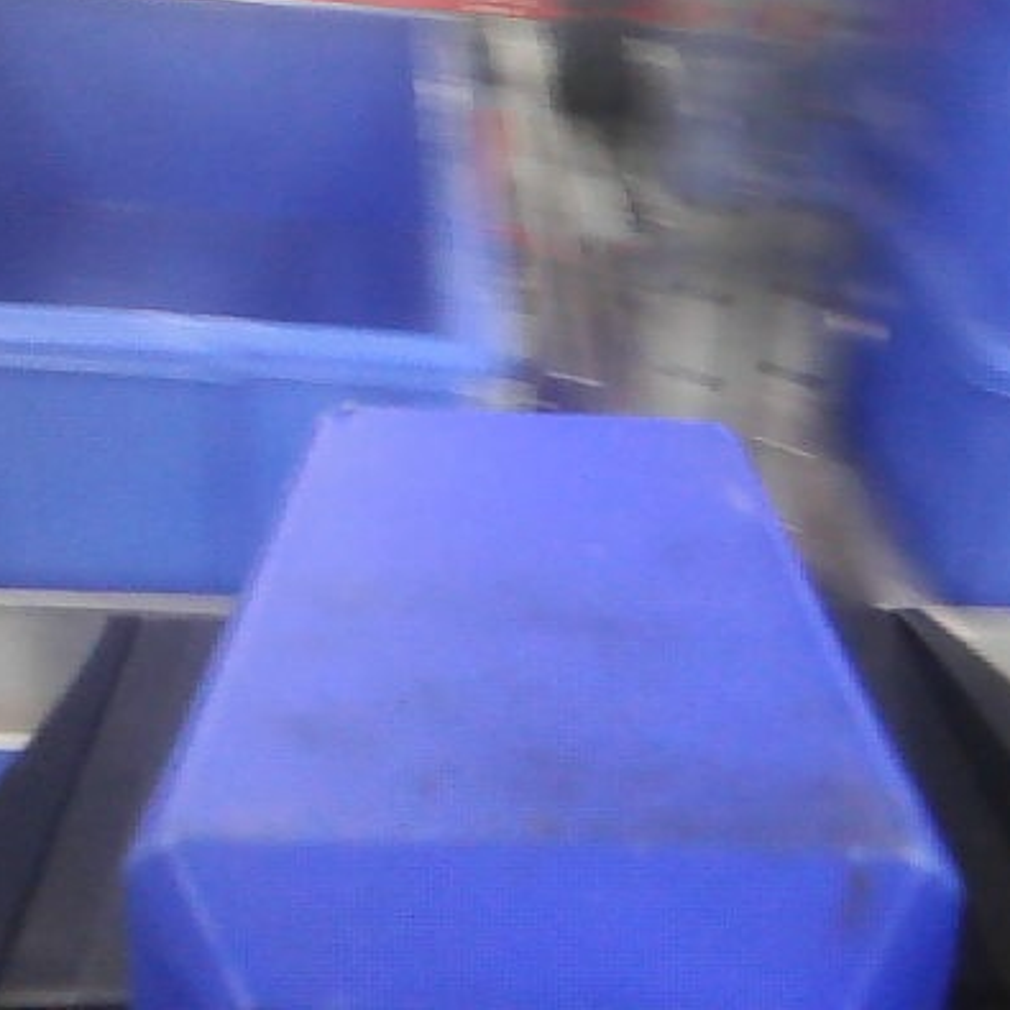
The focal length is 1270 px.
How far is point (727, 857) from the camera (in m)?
0.070
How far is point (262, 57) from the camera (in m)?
0.923
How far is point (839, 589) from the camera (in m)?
0.683
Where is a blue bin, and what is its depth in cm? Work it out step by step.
Location: (530, 747)
Opposite edges: (195, 710), (868, 710)
Apparent span = 868 - 195 = 673 px
Actual span ≈ 4.2 cm
Depth = focal length × actual span / apparent span = 1270 × 4.2 / 673 = 7.9 cm
